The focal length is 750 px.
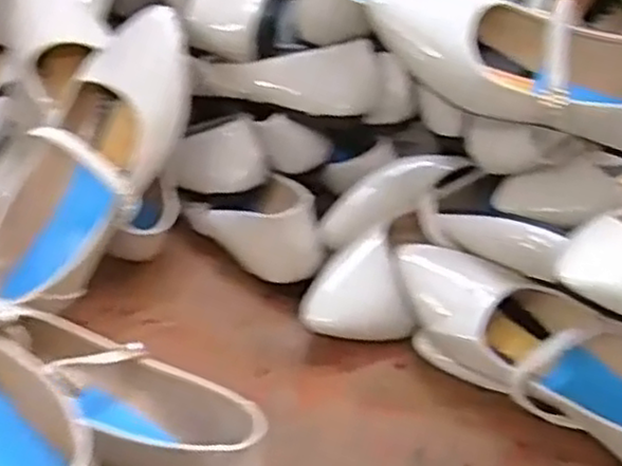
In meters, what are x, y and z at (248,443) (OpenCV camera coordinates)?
(-0.038, 0.127, 0.463)

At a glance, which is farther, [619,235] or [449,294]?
[449,294]

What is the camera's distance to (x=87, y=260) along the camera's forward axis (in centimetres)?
55.5

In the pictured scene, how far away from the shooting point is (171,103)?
58.5cm

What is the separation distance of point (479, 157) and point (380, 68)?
11.4 centimetres

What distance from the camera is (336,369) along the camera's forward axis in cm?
57.7

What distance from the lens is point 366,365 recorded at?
22.85 inches

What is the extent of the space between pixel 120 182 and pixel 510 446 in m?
0.340

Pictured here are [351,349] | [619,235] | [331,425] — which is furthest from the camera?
[351,349]

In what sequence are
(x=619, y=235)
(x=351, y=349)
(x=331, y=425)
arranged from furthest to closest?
(x=351, y=349) → (x=331, y=425) → (x=619, y=235)

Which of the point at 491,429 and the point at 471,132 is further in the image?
the point at 471,132

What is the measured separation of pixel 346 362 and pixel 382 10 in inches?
10.71

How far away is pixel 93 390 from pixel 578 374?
0.346m

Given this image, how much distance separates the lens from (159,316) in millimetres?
605

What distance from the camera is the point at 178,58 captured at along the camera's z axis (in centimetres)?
59.3

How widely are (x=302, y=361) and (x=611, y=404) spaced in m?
0.228

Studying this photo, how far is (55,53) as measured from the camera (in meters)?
0.636

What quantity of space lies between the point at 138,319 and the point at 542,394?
0.309m

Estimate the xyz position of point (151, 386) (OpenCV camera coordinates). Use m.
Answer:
(-0.107, 0.103, 0.515)

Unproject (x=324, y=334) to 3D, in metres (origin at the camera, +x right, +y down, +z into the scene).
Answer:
(0.010, 0.077, 0.576)

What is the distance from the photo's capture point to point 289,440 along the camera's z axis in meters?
0.528

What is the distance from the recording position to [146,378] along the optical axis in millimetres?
516

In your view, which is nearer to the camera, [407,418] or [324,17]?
[407,418]
